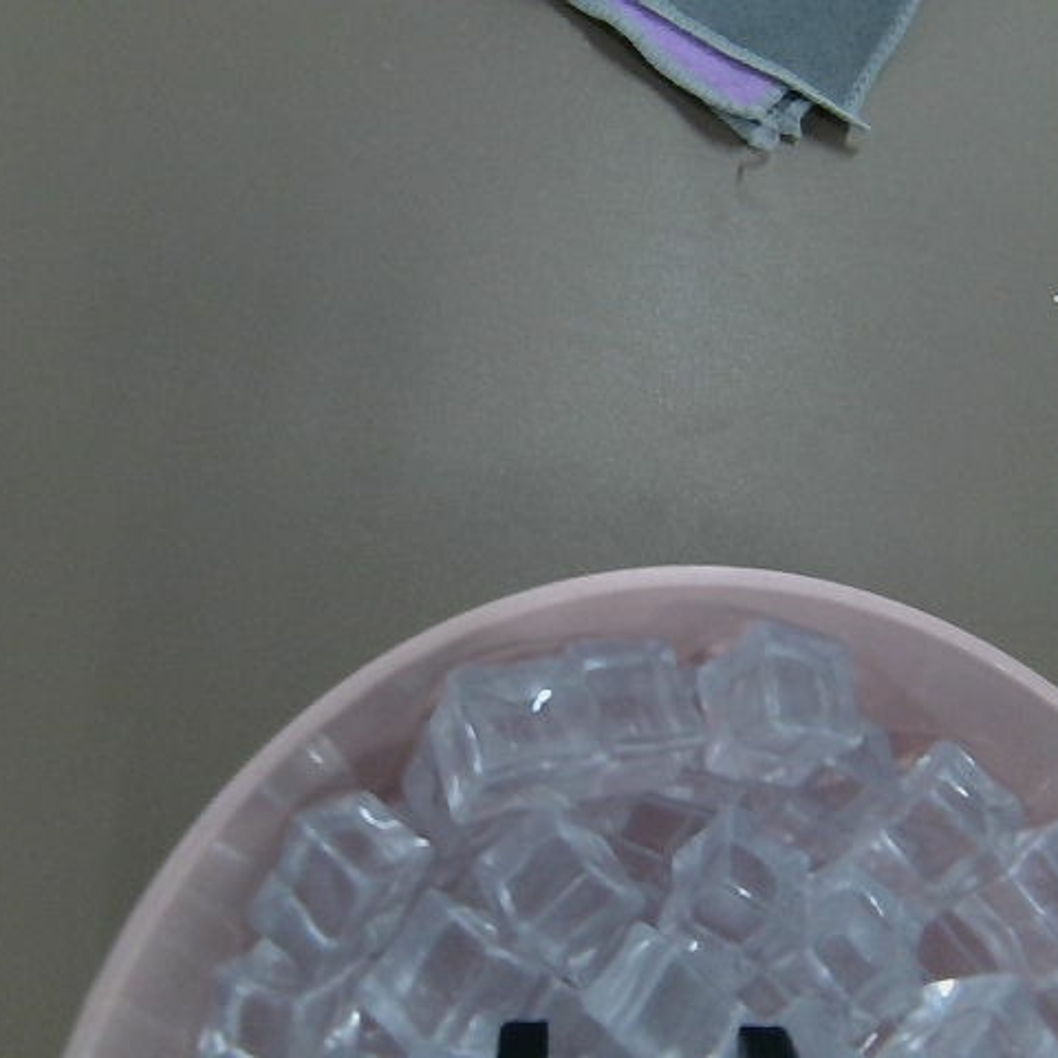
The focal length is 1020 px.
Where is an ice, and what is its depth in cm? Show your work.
Location: (556, 887)
Edge pixels: (509, 833), (610, 950)
Size in pixels = sqrt((610 - 509)**2 + (950 - 833)**2) = 155 px
True size ~ 2.9 cm
Distance from the camera = focal length * true size / size in pixels = 1020 * 2.9 / 155 = 19.1 cm
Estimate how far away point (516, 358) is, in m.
0.30
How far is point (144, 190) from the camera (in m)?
0.30
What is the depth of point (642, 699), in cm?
18.7
